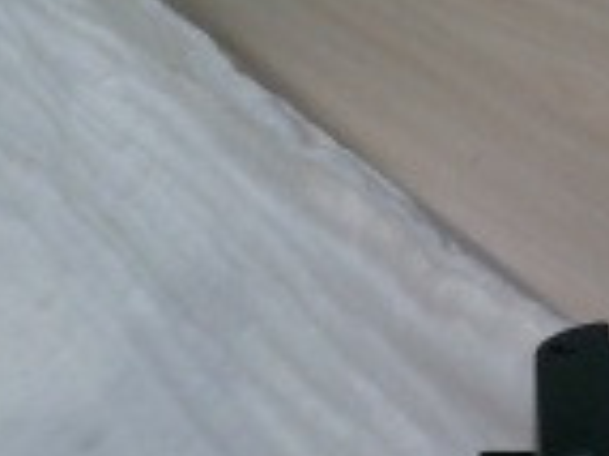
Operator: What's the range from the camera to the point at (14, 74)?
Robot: I'd estimate 30.5 cm.
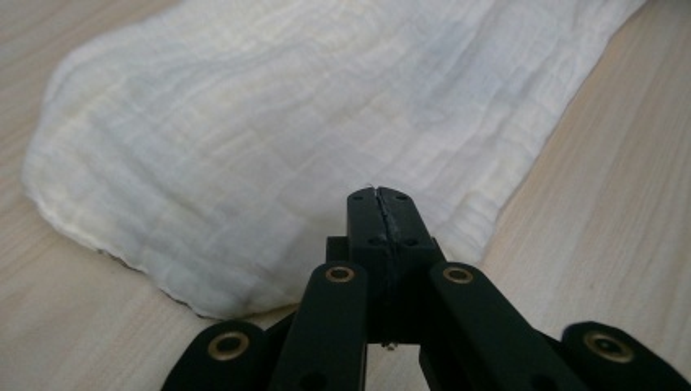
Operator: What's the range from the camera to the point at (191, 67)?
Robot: I'd estimate 16.6 cm.
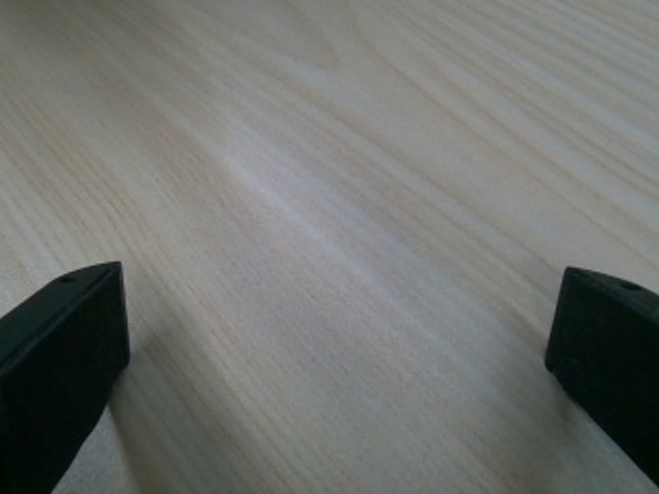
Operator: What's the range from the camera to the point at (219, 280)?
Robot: I'd estimate 10.5 cm.
